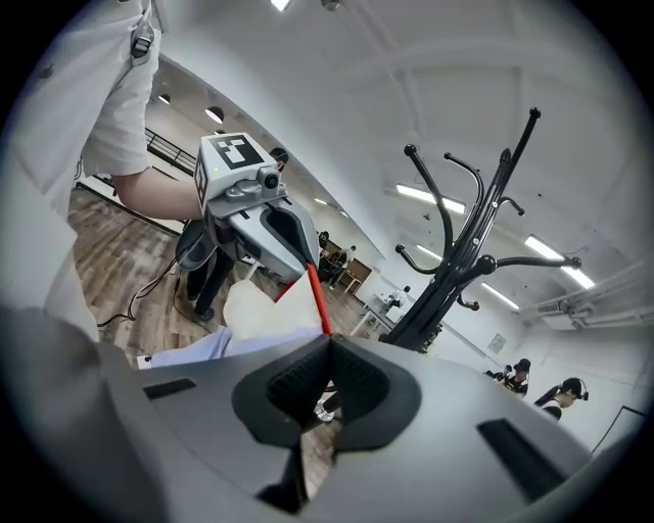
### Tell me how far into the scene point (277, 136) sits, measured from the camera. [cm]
The range from the camera to point (277, 136) is 205.7 cm.

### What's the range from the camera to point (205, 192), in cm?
The camera is separated from point (205, 192) by 12.9 cm.

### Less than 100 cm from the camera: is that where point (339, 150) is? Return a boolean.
False

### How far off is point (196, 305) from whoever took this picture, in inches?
The camera sees point (196, 305) at a depth of 48.7 in.

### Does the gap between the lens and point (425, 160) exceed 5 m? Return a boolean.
False

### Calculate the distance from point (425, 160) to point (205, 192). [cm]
The straight-line distance between point (425, 160) and point (205, 192) is 334.2 cm.

